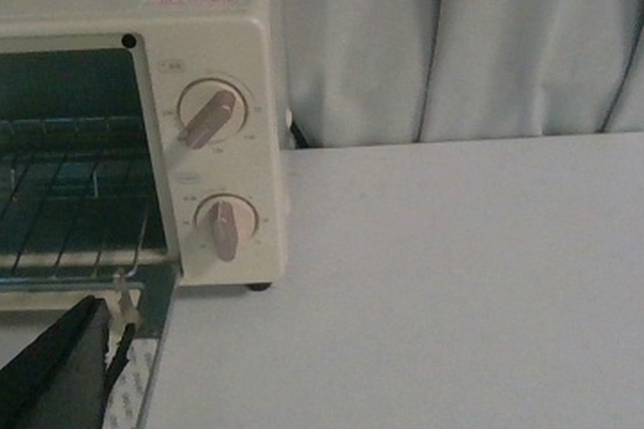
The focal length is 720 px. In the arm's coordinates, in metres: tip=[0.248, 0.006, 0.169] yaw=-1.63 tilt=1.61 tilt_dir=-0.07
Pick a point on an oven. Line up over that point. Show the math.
Oven: pixel (4, 27)
Where the gripper would land: below the image
Error right in the image ~ -0.165 m
Error up in the image ~ 0.270 m
Image right, in the arm's axes = (cos(yaw), sin(yaw)) = (cos(-1.63), sin(-1.63)) = (-0.059, -0.998)
Image up, in the arm's axes = (-sin(yaw), cos(yaw)) = (0.998, -0.059)
Move = error right * image right + error up * image up = -0.165 * (-0.059, -0.998) + 0.270 * (0.998, -0.059) = (0.279, 0.149) m
Goal = tip + move = (0.248, 0.006) + (0.279, 0.149) = (0.527, 0.155) m
Distance to move = sqrt(0.279**2 + 0.149**2) = 0.316 m
Already lined up (within 0.02 m)? 0.316 >= 0.02, so no
